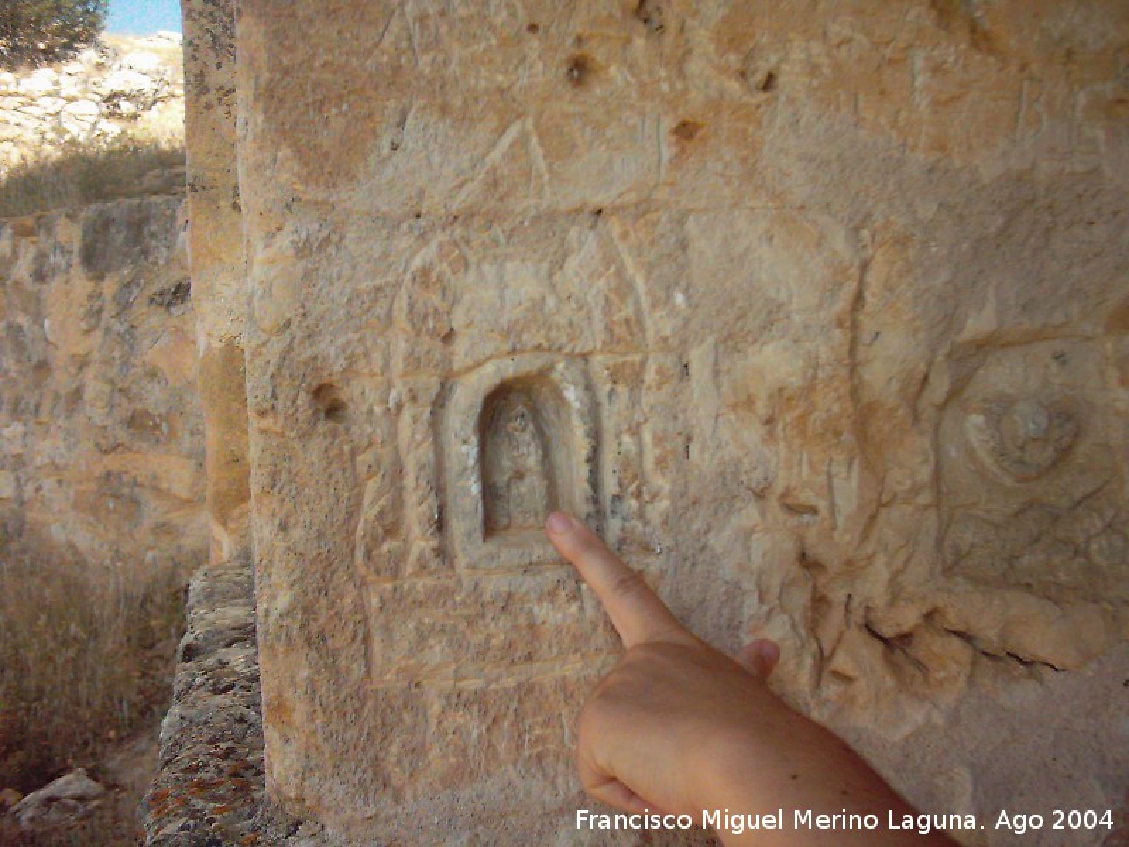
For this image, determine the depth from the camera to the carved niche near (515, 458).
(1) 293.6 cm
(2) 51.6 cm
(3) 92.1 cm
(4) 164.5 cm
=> 2
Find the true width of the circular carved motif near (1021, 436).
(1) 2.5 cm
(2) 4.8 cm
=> 2
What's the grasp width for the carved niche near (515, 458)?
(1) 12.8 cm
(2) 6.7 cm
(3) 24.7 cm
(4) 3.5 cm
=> 2
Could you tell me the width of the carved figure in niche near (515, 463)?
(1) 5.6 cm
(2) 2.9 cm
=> 2
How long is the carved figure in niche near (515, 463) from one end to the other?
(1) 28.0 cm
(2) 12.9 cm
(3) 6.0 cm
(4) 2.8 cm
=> 3
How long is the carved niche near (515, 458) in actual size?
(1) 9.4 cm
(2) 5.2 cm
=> 1
